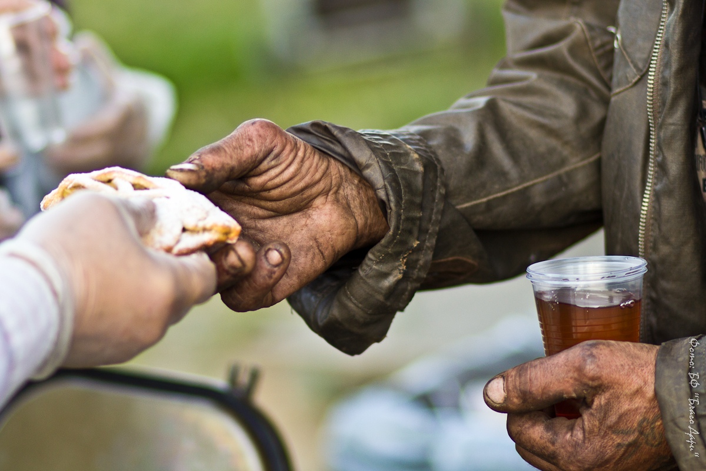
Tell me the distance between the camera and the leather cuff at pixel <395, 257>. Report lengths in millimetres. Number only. 654
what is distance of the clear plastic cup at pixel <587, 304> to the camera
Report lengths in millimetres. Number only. 587
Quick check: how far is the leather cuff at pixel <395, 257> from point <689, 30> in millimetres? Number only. 231
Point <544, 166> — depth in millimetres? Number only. 729
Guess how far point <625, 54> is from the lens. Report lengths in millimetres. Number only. 682
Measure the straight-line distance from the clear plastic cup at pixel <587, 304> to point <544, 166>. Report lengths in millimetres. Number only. 168
